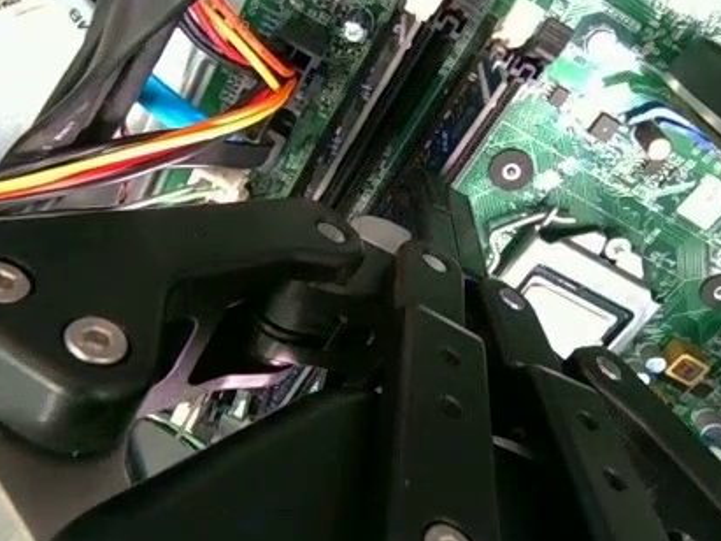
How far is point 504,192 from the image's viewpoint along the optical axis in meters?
0.19

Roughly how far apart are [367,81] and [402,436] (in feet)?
0.34

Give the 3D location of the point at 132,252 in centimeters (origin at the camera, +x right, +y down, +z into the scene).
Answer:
(-3.0, -0.2, 9.1)

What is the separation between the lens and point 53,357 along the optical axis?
0.07 metres

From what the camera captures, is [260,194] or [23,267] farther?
[260,194]

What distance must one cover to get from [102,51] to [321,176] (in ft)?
0.22

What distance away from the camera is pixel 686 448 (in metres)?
0.11

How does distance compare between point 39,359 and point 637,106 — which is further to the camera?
point 637,106

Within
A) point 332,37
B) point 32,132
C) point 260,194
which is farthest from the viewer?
point 260,194

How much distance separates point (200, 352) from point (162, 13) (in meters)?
0.05

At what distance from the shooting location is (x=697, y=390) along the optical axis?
22.4 cm

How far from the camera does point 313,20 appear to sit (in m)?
0.17

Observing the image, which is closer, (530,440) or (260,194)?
(530,440)

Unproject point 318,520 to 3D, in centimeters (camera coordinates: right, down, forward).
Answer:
(-0.4, 2.5, 7.1)

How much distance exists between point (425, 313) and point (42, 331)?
53 millimetres

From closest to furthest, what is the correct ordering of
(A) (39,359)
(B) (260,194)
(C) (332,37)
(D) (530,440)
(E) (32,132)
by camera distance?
(A) (39,359) < (D) (530,440) < (E) (32,132) < (C) (332,37) < (B) (260,194)

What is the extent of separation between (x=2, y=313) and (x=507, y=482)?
63 mm

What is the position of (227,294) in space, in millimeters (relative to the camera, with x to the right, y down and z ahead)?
(-19, 3, 102)

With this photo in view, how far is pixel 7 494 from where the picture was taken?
0.07 m

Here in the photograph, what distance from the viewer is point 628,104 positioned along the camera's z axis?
0.573 ft

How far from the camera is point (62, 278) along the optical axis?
8.1cm

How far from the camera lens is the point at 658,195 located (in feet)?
0.62
